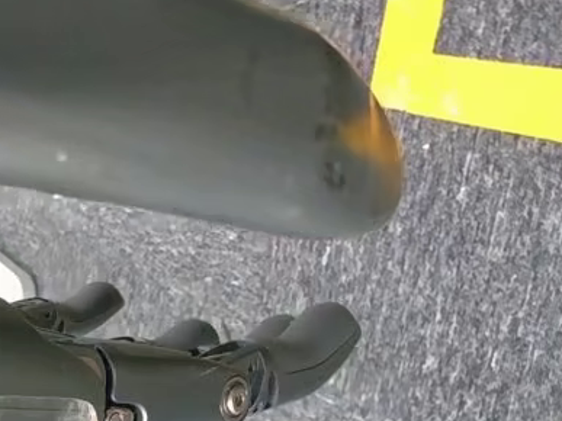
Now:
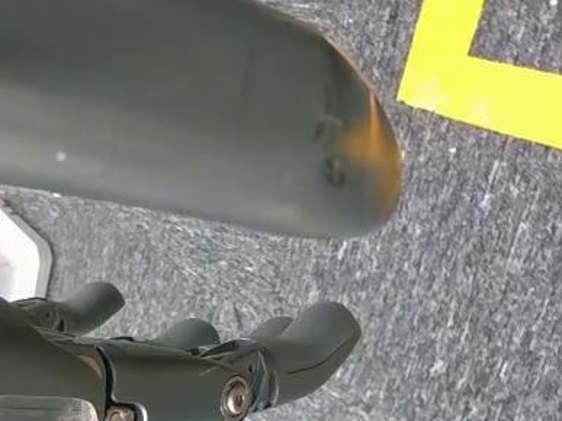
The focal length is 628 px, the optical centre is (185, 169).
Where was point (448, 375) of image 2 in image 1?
[440, 370]
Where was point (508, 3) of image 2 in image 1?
[467, 1]
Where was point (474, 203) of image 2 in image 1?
[451, 197]
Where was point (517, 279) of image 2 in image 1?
[499, 267]
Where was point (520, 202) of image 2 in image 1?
[495, 191]
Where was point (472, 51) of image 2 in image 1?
[437, 49]
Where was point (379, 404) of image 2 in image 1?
[375, 407]
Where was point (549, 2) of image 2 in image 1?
out of view
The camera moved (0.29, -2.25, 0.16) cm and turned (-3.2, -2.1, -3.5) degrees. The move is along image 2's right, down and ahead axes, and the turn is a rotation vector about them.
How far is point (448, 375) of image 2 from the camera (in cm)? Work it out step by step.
Match in image 1: (440, 370)
Lens distortion: small
With the camera's turn undone = (440, 370) rotated by (3.2, 2.1, 3.5) degrees = (451, 350)
Shift in y = 350 - 375 = -25 px
Pixels from centre = 350 - 169 = 181 px
Depth = (focal length * move down - pixels from centre * move ahead) / shift = (628 * (-2.25) - 181 * 0.16) / (-25) = (-1413 - 28.96) / (-25) = -1441.96 / (-25) = 57.7 cm
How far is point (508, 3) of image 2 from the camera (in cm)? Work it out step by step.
Match in image 1: (467, 1)
Lens distortion: small
With the camera's turn undone = (467, 1) rotated by (3.2, 2.1, 3.5) degrees = (511, -22)
Shift in y = -22 - 3 = -25 px
Pixels from centre = -22 - 169 = -191 px
Depth = (focal length * move down - pixels from centre * move ahead) / shift = (628 * (-2.25) - (-191) * 0.16) / (-25) = (-1413 - (-30.56)) / (-25) = -1382.44 / (-25) = 55.3 cm
